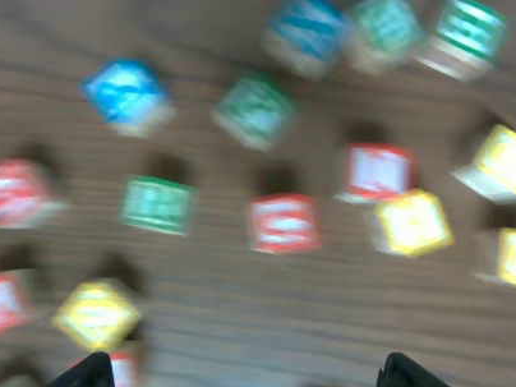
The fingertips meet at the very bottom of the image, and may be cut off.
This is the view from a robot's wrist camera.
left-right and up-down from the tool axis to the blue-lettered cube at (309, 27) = Right: 4 centimeters, up: 7 centimeters
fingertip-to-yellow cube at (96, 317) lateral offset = Left: 8 centimeters
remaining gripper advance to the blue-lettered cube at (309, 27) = 19 centimeters
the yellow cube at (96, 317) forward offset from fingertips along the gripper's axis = 12 centimeters
